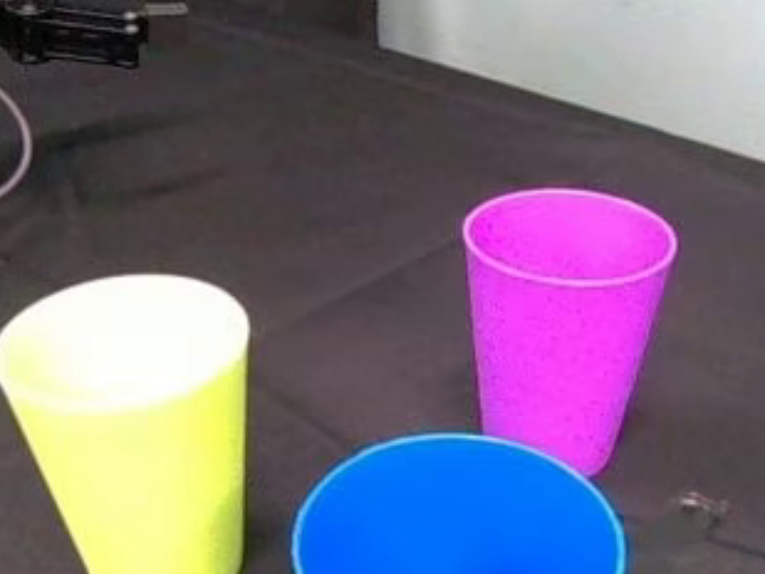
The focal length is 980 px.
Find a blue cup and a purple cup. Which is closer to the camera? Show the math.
Blue cup: pixel (454, 555), depth ≈ 23.1 cm
Purple cup: pixel (565, 369), depth ≈ 29.0 cm
Compare the depths: 23.1 < 29.0
Closer to the camera: blue cup
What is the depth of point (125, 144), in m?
0.575
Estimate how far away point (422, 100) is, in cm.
63.6
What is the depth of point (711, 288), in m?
0.431
